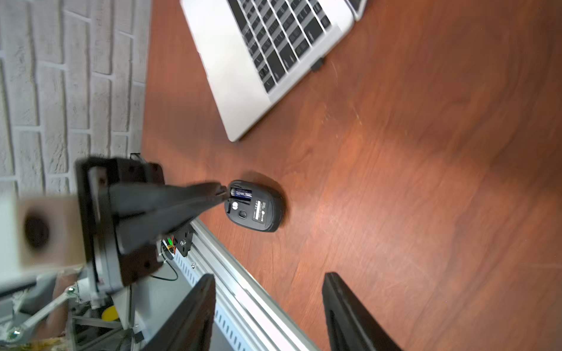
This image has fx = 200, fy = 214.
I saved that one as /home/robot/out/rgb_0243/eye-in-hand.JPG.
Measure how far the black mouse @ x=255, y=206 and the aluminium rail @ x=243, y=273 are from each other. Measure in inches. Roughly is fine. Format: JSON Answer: {"result_in": 5}
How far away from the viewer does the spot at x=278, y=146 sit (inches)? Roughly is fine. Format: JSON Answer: {"result_in": 11}
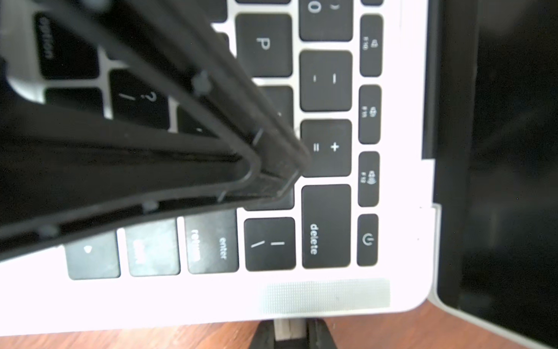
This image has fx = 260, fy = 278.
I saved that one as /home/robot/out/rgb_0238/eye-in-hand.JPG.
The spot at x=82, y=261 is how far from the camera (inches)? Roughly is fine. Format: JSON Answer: {"result_in": 3}
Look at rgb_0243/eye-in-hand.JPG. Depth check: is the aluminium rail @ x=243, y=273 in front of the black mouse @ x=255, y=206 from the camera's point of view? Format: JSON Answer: {"result": false}
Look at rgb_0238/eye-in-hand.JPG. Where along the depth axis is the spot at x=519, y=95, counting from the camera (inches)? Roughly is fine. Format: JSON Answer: {"result_in": 3}
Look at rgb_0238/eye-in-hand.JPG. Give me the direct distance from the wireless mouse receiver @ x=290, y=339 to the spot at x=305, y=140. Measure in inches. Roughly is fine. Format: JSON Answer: {"result_in": 3}
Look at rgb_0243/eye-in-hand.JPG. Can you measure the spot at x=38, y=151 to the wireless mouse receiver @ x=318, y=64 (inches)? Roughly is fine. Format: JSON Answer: {"result_in": 28}
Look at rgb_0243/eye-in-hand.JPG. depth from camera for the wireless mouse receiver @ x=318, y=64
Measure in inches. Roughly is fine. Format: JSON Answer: {"result_in": 9}
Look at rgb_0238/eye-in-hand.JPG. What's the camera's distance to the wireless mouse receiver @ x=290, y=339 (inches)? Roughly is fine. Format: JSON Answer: {"result_in": 4}
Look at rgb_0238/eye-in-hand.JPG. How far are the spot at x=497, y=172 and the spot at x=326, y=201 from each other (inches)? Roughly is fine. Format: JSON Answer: {"result_in": 2}
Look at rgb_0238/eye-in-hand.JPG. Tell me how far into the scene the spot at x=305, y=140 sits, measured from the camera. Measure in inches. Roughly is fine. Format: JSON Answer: {"result_in": 3}
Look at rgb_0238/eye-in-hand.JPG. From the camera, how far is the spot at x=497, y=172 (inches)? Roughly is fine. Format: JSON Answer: {"result_in": 3}
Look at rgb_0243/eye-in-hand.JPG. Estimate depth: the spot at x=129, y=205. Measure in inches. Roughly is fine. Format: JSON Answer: {"result_in": 6}
